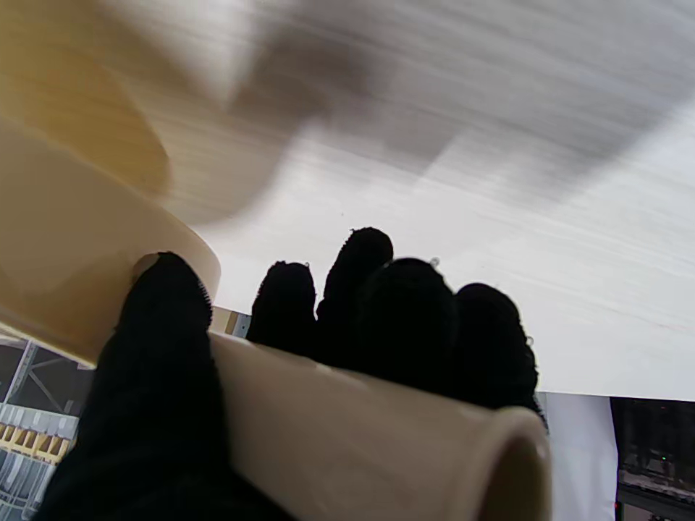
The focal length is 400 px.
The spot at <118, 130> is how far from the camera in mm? About 168 mm.
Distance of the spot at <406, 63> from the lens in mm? About 102 mm.
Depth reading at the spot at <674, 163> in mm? About 113 mm.
